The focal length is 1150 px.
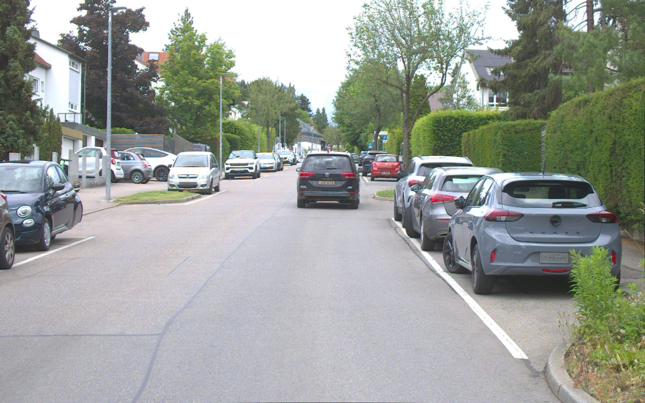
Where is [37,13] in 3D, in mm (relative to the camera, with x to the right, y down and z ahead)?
(-9937, -6390, 40363)

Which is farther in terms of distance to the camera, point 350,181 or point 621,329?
point 350,181

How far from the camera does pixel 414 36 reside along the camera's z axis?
39912 mm

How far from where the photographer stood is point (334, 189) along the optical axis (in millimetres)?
31987

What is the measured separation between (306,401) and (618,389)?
2.14 metres

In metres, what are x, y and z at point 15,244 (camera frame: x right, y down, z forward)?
(-4.32, 0.66, 16.30)

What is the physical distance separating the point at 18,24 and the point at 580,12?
19.7 meters

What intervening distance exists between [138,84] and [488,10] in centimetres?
4298

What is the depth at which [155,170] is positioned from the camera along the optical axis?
5312cm

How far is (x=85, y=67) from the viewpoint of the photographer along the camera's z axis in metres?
71.7

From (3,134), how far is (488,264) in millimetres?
29398

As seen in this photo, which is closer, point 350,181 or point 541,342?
point 541,342

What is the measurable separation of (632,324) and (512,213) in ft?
13.8

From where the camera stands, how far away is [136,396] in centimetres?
765

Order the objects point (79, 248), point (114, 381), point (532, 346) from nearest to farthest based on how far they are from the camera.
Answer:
1. point (114, 381)
2. point (532, 346)
3. point (79, 248)

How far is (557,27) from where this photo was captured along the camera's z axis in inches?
1580

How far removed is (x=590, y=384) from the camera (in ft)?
25.0

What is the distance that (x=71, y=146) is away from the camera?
154ft

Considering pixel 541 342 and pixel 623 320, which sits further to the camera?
pixel 541 342

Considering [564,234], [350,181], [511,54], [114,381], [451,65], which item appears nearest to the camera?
[114,381]

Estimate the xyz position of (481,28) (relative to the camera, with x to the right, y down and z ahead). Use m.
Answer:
(5.52, -5.75, 39.42)

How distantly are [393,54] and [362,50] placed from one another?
270 cm

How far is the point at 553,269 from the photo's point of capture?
13.0m
